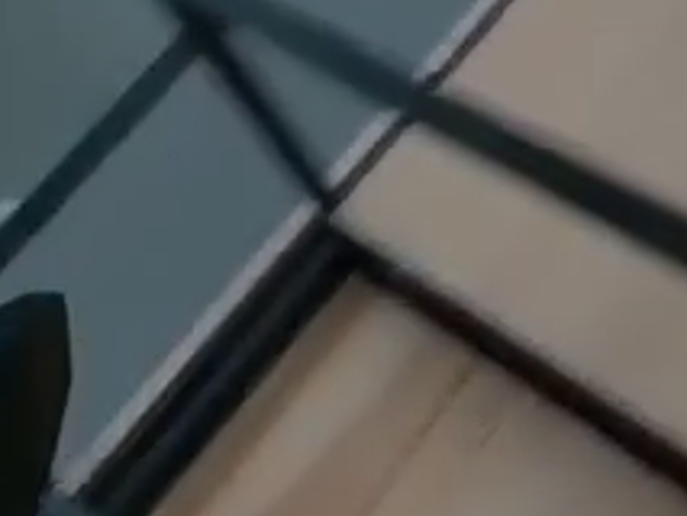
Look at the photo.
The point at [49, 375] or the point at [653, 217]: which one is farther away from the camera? point at [653, 217]
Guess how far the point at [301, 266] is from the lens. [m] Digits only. 0.402
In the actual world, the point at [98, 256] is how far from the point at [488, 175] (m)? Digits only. 1.284
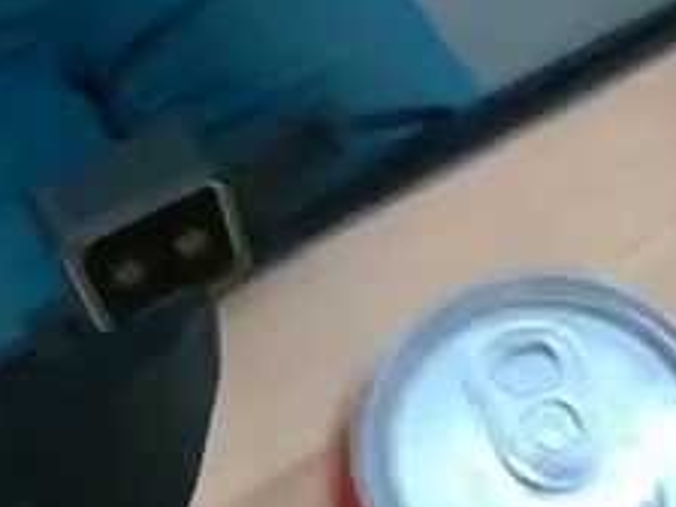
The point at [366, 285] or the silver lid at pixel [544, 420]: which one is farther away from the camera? point at [366, 285]
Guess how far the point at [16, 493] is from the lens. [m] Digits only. 0.073
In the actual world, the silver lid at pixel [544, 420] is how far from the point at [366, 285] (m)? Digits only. 0.157
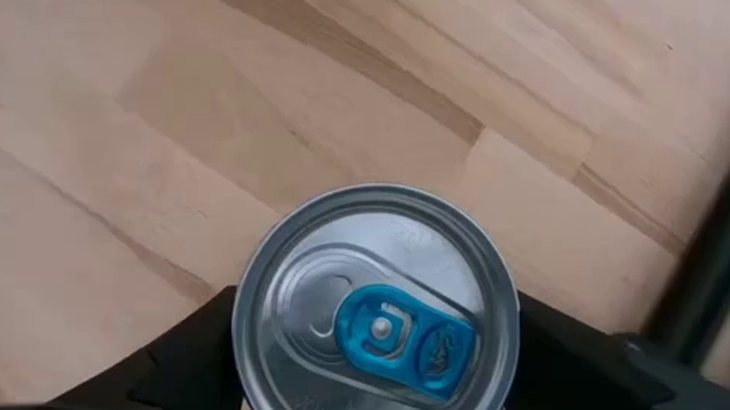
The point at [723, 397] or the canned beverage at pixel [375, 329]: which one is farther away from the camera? canned beverage at pixel [375, 329]
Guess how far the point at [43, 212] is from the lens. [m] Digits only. 0.212
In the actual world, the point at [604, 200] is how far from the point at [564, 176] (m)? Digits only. 0.023
